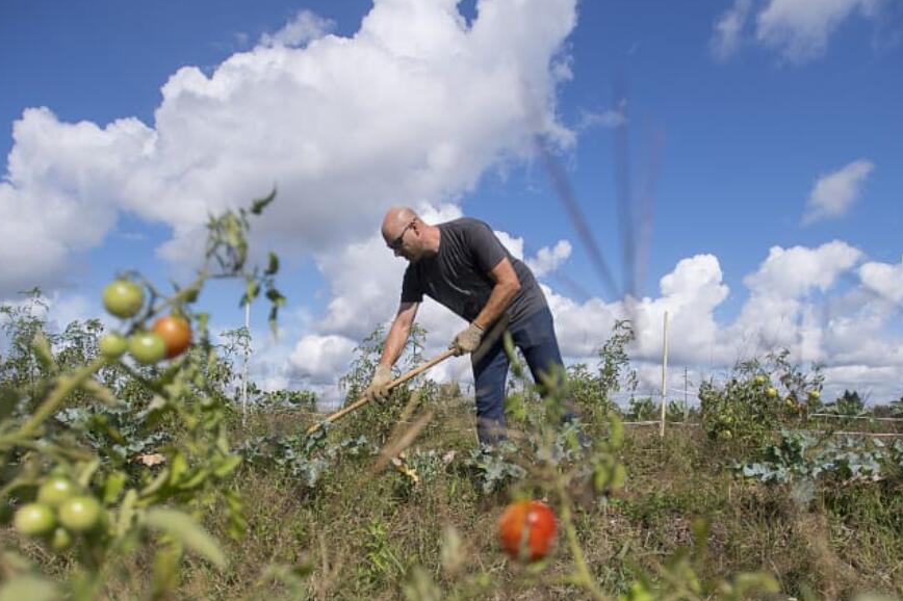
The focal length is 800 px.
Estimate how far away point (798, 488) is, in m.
3.548
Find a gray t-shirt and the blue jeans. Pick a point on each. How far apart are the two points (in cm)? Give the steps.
Gray t-shirt: pixel (469, 273), depth: about 455.4 cm
Blue jeans: pixel (497, 370), depth: about 444.2 cm
Difference in the image plane: about 58.1 cm
Depth difference = 455.4 - 444.2 = 11.2 cm
Distance = sqrt(difference in the image plane^2 + depth difference^2) = sqrt(58.1^2 + 11.2^2) = 59.2 cm
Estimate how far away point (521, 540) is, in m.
1.604
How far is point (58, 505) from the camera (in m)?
1.517
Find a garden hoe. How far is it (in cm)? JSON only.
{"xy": [388, 387], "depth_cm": 418.3}
